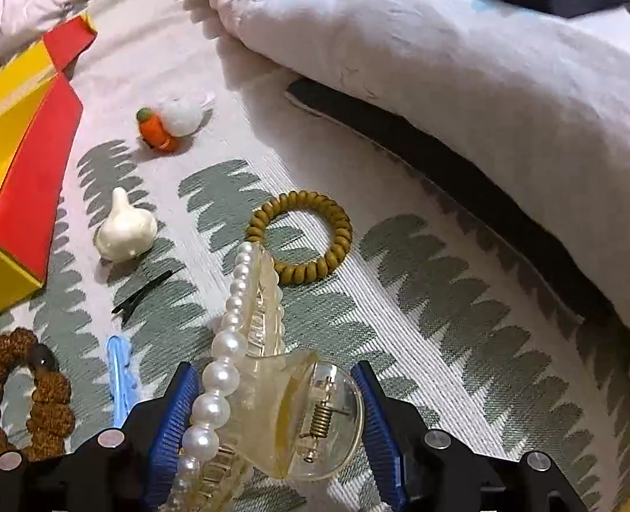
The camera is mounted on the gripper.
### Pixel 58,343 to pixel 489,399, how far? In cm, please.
23.0 centimetres

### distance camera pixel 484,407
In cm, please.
It's roughly 13.4 centimetres from the lens.

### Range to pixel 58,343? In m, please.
Somewhere near 0.169 metres.

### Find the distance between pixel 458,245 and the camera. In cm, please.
Around 18.6 centimetres.

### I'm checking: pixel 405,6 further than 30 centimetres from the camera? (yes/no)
No.

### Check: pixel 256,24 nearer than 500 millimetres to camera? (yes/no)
Yes.

